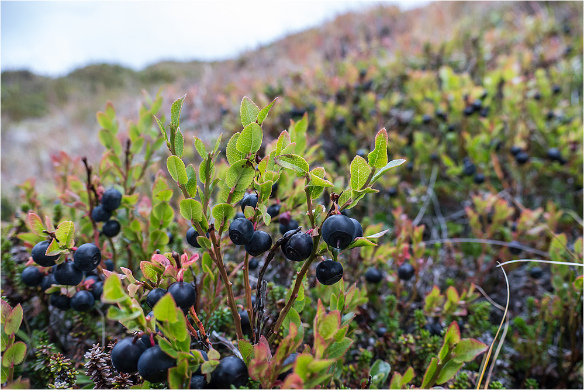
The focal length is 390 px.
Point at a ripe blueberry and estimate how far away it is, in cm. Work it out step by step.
Pixel: (155, 364)
Edges: (137, 343), (166, 379)
Size in the image = √((166 − 137)² + (379 − 343)²) = 46 px
Real size ≈ 1.1 cm
Distance = focal length × real size / size in the image = 390 × 1.1 / 46 = 9.3 cm
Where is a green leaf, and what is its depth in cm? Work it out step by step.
Pixel: (379, 150)
Edges: (376, 167), (384, 127)
Size in the image = √((384 − 376)² + (167 − 127)²) = 41 px
Real size ≈ 1.0 cm
Distance = focal length × real size / size in the image = 390 × 1.0 / 41 = 9.5 cm
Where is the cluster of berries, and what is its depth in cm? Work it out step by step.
Pixel: (67, 276)
Edges: (25, 268), (102, 283)
Size in the image = √((102 − 25)² + (283 − 268)²) = 78 px
Real size ≈ 2.7 cm
Distance = focal length × real size / size in the image = 390 × 2.7 / 78 = 13.5 cm
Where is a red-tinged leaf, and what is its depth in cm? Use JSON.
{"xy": [467, 350], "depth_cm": 10.8}
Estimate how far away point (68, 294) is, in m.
0.14
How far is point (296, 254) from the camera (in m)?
0.10
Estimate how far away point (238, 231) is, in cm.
10.4
